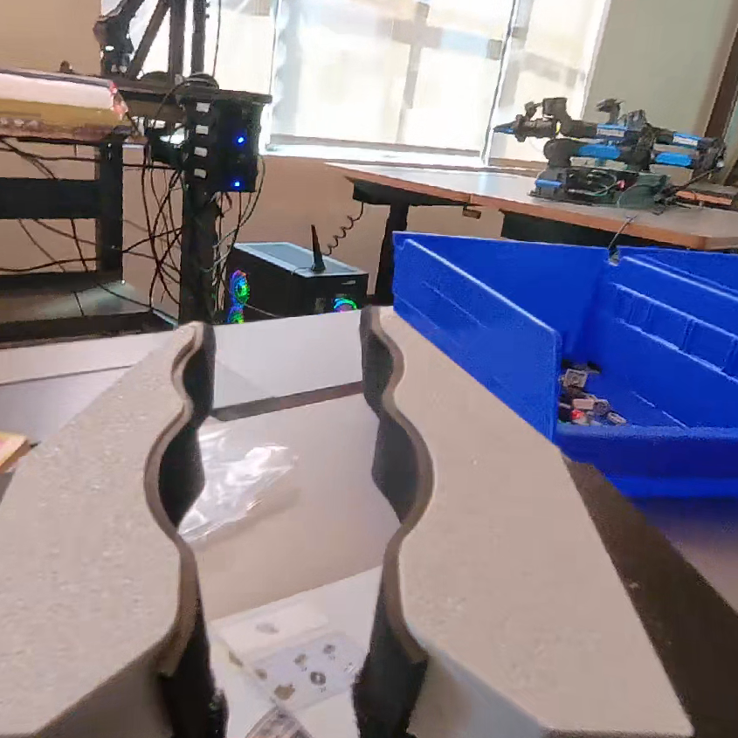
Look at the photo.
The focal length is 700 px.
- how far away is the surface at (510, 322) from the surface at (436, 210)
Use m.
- ~3.59 meters
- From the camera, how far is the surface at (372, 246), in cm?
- ~359 centimeters
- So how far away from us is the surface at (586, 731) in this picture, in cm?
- ~6 centimeters
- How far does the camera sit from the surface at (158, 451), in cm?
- ~9 centimeters
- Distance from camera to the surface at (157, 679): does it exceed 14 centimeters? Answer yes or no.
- No
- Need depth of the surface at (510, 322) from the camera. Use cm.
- ~43 centimeters
